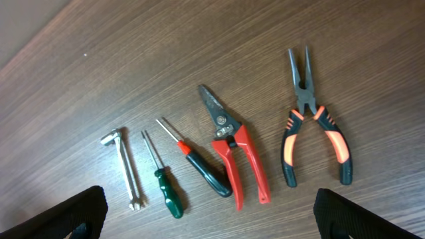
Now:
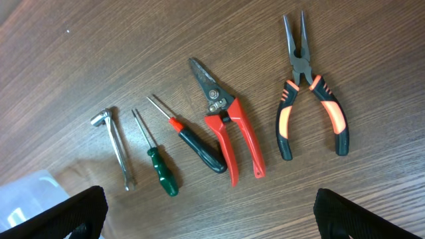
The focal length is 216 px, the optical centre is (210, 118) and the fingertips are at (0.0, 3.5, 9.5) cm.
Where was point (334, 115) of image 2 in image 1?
[338, 145]
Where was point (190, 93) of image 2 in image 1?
[198, 117]
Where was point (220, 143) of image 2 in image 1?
[226, 167]
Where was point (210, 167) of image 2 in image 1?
[215, 190]
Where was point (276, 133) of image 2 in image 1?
[281, 160]
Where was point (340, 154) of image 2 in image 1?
[344, 183]
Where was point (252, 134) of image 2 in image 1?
[258, 159]
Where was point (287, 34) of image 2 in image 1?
[292, 66]
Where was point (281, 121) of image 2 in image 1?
[286, 148]
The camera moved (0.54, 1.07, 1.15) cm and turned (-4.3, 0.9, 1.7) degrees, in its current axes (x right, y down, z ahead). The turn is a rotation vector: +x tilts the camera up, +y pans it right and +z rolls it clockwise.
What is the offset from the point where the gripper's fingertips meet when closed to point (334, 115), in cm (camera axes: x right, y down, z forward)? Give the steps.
In image 1: (338, 145)
Lens distortion: small
Without the rotation = (338, 145) rotated by (4.3, -0.9, -1.7) degrees = (333, 125)
Parallax in y = 125 - 115 = 10 px
Pixels from centre = 125 - 118 = 7 px
Depth = (focal length * move down - pixels from centre * move ahead) / parallax = (216 * 1.07 - 7 * 1.15) / 10 = (231.12 - 8.05) / 10 = 223.07 / 10 = 22.3 cm
Right of the camera = (x - centre x) * depth / focal length = (334 - 210) * 22.3 / 216 = 12.8 cm
Down from the camera = (y - centre y) * depth / focal length = (115 - 118) * 22.3 / 216 = -0.3 cm
From the fingertips = (right, down, depth) - fingertips = (12.8, -0.3, 22.3) - (0.0, 3.5, 9.5) = (12.8, -3.8, 12.8) cm
Between the fingers? no
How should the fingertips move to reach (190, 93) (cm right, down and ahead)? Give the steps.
In image 1: (198, 117)
Lens distortion: small
Without the rotation = (198, 117) rotated by (4.3, -0.9, -1.7) degrees = (194, 101)
Parallax in y = 101 - 93 = 8 px, too small to triangulate
Depth by eye ≈ 29.1 cm
Right of the camera = (x - centre x) * depth / focal length = (190 - 210) * 29.1 / 216 = -2.7 cm
Down from the camera = (y - centre y) * depth / focal length = (93 - 118) * 29.1 / 216 = -3.4 cm
From the fingertips = (right, down, depth) - fingertips = (-2.7, -3.4, 29.1) - (0.0, 3.5, 9.5) = (-2.7, -6.9, 19.6) cm
Between the fingers? no
